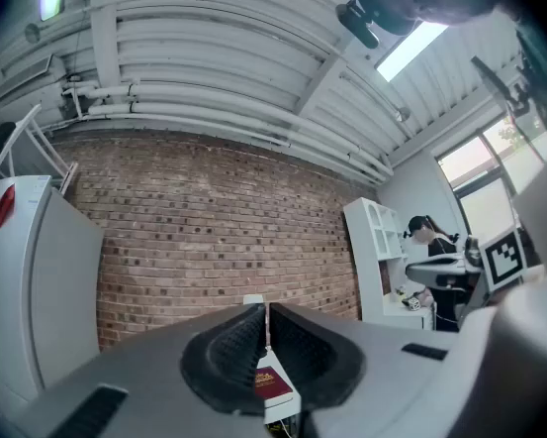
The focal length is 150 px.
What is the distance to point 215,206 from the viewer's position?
42.09 inches

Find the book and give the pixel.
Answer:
(270, 383)

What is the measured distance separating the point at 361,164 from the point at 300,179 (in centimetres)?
101.1

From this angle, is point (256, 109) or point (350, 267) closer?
point (256, 109)

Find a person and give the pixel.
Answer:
(431, 244)

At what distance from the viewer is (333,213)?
64.09 inches

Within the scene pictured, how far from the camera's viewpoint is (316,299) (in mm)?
1131

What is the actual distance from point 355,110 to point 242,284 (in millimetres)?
2228

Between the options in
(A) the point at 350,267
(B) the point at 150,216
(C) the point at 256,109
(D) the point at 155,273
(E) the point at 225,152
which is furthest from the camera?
(A) the point at 350,267

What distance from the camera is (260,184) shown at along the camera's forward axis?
1.33 m

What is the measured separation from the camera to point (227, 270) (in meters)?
0.94

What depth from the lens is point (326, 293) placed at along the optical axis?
1198mm

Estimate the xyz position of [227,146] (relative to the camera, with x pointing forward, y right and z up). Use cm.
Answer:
(135.0, -43.7, 71.8)

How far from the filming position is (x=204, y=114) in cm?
105.6

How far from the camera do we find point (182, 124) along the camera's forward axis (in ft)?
3.81

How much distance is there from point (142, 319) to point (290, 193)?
4.987 feet

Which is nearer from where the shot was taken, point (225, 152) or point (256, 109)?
point (256, 109)

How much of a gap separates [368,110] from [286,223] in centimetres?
179.4

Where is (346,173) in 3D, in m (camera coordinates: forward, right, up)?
(2.102, 1.100, 0.683)
